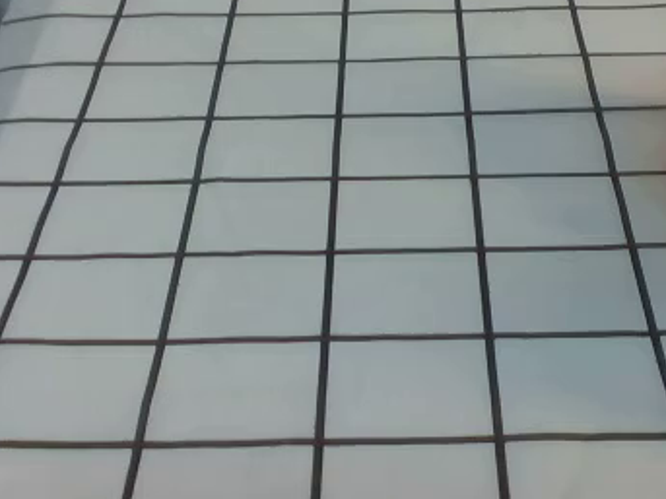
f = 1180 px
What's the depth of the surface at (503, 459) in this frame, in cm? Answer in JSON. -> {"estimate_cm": 32.5}
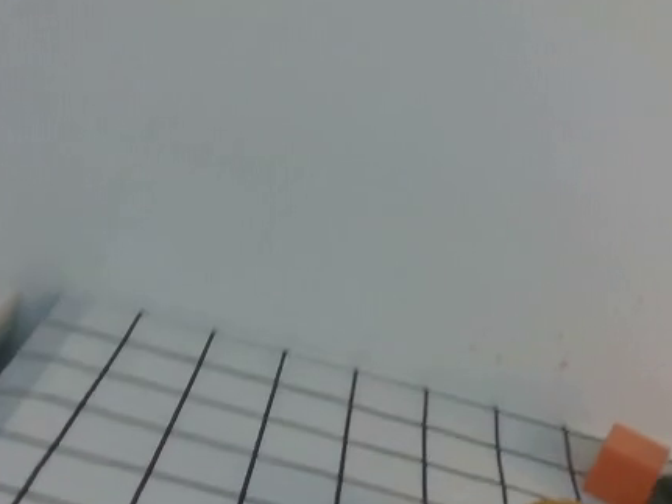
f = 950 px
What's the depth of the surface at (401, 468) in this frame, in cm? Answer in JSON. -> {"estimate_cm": 55.8}
